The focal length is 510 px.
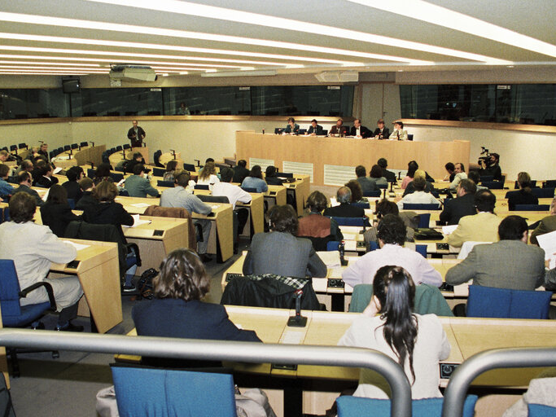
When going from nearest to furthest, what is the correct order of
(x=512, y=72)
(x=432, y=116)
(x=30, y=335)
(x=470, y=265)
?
(x=30, y=335)
(x=470, y=265)
(x=512, y=72)
(x=432, y=116)

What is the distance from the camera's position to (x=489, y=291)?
11.3 ft

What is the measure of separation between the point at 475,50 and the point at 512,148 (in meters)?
6.38

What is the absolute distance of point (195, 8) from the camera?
5.03 meters

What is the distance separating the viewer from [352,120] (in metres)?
17.3

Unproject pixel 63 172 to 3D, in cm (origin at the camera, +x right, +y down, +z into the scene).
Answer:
(-507, -86, 1231)

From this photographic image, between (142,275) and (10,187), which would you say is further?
(10,187)

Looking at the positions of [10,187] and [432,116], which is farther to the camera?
[432,116]

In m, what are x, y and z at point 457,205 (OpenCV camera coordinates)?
(2.22, -0.04, 6.32)

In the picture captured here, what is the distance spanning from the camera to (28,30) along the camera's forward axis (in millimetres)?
6405

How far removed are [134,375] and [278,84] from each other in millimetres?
16453

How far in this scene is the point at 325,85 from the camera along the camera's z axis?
1760 centimetres

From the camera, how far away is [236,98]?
19.6m

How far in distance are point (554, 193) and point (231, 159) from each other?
39.6ft

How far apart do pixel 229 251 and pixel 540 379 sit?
5985 millimetres

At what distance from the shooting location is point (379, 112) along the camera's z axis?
1731cm

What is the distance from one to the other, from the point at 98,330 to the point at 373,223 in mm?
3327

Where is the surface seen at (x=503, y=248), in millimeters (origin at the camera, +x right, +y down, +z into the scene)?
(1681, 300, 3788)

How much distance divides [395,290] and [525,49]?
743cm

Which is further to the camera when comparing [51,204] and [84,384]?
[51,204]

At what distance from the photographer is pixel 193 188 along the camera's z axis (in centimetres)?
913

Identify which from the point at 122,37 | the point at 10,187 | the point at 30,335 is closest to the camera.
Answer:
the point at 30,335

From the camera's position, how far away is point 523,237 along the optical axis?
407 centimetres
